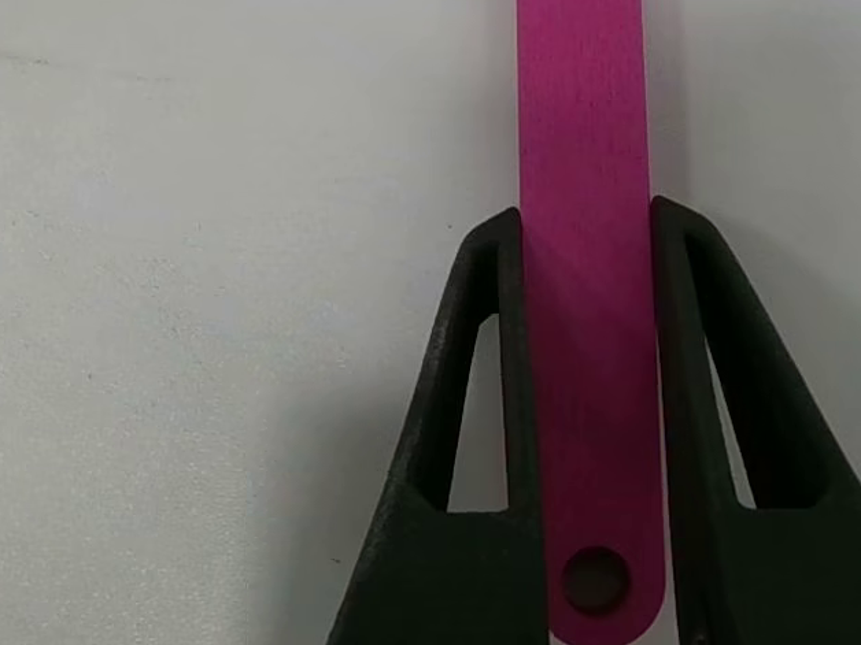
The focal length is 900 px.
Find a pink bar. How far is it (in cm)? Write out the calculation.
Pixel: (583, 114)
Endpoints: (519, 218), (651, 212)
Size in pixels = sqrt((651 - 519)^2 + (218 - 212)^2) = 132 px
Actual size: about 1.8 cm
Depth = focal length * actual size / size in pixels = 900 * 1.8 / 132 = 12.3 cm
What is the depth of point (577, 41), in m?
0.12
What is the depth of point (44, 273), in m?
0.13
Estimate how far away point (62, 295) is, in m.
0.13
